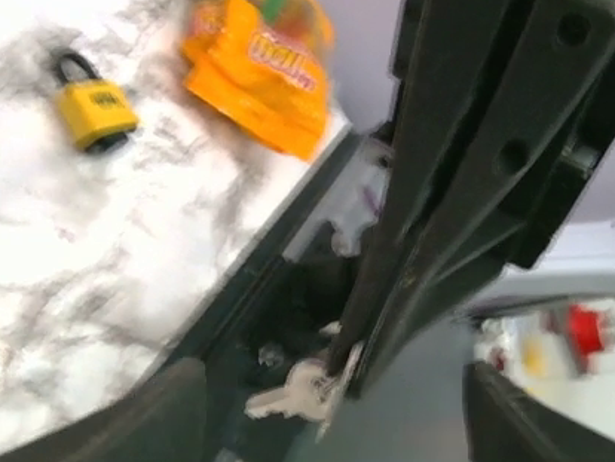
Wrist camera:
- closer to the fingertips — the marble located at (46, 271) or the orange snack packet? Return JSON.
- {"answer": "marble"}
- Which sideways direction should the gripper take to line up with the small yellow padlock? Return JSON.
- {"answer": "left"}
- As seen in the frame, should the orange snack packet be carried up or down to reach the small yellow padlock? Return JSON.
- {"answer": "down"}
